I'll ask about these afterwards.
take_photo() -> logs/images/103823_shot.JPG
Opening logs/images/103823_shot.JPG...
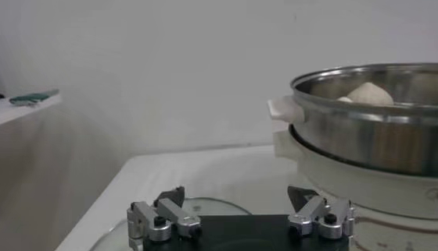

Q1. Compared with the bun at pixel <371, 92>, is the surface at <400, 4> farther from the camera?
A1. Yep.

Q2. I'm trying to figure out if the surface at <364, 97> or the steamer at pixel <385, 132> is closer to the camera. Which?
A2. steamer at pixel <385, 132>

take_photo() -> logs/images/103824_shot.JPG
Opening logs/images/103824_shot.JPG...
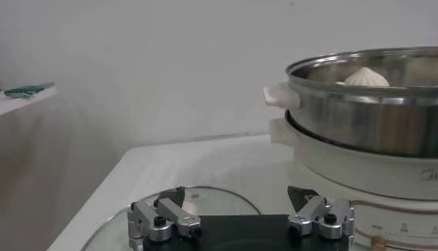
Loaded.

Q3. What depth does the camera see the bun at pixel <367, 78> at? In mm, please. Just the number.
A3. 416

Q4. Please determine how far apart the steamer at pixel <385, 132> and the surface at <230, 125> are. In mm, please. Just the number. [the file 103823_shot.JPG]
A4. 477

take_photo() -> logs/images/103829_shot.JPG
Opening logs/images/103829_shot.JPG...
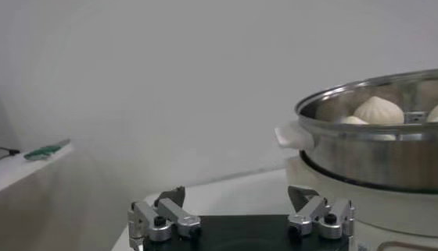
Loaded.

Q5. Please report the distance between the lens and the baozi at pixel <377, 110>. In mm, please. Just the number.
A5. 408

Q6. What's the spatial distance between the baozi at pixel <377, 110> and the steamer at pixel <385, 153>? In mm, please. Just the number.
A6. 190

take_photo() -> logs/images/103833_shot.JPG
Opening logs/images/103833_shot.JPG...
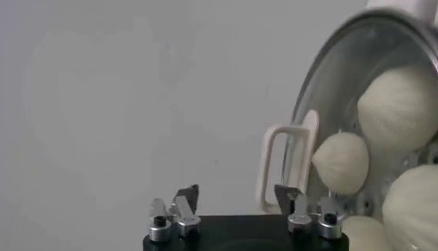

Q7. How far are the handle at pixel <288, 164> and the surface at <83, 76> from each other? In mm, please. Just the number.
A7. 443

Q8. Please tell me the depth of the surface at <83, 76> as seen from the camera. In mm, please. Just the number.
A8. 534

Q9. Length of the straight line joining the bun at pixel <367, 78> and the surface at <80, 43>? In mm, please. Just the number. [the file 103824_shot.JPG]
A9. 651

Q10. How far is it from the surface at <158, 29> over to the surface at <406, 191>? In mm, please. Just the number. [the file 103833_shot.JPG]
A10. 496

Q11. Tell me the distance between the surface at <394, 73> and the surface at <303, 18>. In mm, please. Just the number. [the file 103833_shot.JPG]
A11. 350

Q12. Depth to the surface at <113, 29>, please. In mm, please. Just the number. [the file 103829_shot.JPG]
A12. 634

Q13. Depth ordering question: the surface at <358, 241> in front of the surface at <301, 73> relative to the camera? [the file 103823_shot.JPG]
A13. Yep.

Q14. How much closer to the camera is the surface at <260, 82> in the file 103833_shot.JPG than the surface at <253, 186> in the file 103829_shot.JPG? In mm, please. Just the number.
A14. 99

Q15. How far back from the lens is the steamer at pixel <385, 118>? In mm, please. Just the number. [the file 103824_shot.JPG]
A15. 249

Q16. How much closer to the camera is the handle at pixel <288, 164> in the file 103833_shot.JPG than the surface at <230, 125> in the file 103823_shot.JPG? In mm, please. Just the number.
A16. 337

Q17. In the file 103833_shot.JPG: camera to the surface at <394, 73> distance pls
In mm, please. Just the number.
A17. 223

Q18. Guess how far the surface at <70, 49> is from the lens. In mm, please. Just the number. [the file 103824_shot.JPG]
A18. 659

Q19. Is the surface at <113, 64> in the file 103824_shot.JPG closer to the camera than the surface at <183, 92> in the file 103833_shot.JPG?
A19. Nope.

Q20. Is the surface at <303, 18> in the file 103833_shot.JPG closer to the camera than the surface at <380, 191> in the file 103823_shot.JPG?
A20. Nope.

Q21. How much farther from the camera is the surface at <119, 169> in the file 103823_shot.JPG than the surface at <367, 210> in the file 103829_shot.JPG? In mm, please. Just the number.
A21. 489

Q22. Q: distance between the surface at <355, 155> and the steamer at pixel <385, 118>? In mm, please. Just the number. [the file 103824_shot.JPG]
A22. 50

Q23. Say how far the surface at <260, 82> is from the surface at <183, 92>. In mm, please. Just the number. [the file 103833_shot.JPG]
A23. 163

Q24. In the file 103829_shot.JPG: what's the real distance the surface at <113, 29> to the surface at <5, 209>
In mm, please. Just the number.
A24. 643

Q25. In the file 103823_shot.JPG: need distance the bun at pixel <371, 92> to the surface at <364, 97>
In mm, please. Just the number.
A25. 14

